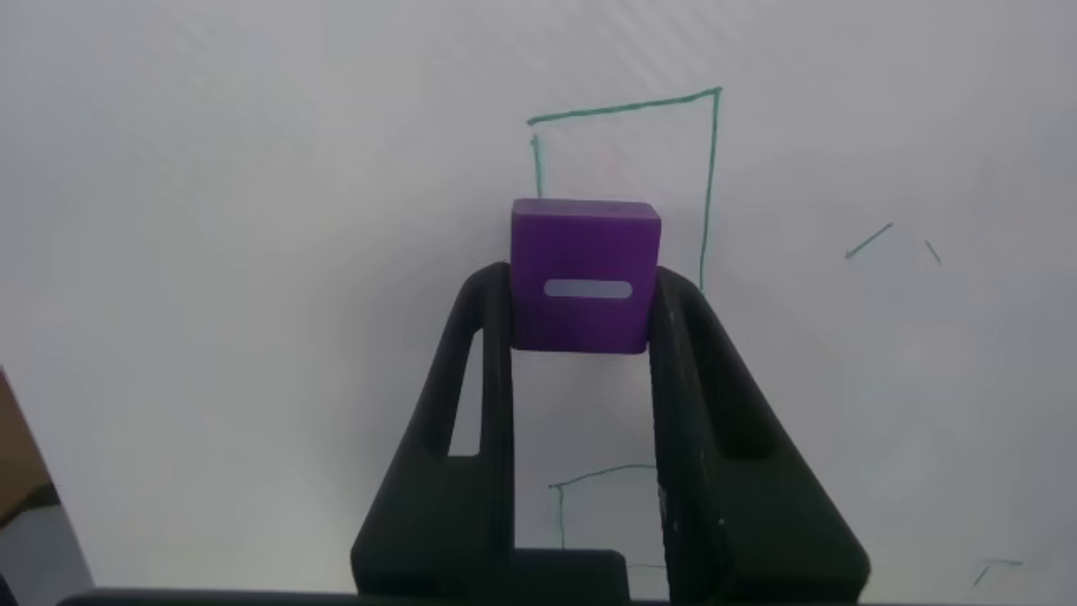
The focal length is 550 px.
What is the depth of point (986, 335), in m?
0.161
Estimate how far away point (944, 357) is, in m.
0.164
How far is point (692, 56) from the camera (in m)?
0.128
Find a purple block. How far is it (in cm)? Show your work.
Pixel: (581, 238)
Edges: (511, 273), (654, 279)
Apparent size = √((654 − 511)² + (279 − 273)²) = 143 px
True size ≈ 3.0 cm
Distance from the camera = focal length × true size / apparent size = 550 × 3.0 / 143 = 11.5 cm
